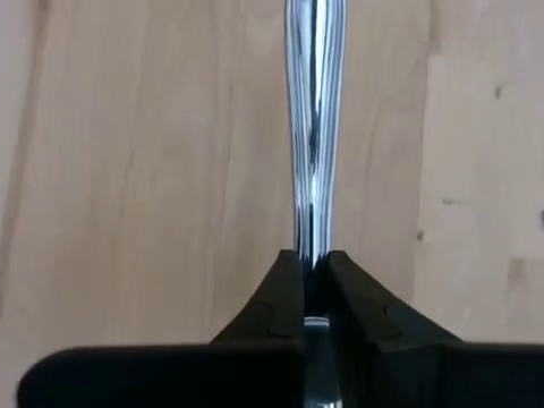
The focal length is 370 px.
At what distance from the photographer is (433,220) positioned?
6.90 inches

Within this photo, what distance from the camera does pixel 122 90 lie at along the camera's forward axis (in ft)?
0.564

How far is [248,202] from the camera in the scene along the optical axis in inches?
6.72

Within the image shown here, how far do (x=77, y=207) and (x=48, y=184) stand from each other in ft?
0.057

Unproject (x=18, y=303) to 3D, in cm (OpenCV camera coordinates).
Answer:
(-11.2, 4.4, 16.0)

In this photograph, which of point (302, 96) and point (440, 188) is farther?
point (440, 188)

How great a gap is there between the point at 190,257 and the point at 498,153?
0.157m

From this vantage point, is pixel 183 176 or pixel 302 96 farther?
pixel 183 176

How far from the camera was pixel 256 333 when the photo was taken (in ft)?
0.202

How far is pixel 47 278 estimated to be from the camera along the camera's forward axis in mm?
162

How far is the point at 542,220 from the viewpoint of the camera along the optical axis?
0.179 m

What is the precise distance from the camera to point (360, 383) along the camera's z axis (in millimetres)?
63

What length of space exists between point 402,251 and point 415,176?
37 millimetres

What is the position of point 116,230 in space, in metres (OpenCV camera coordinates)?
(-0.070, 0.012, 0.166)

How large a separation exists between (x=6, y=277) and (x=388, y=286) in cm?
17.2

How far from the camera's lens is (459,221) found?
176 millimetres

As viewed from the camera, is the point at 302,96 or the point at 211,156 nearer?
the point at 302,96

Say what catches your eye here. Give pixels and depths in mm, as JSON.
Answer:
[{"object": "silverware handle", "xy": [311, 136], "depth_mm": 113}]
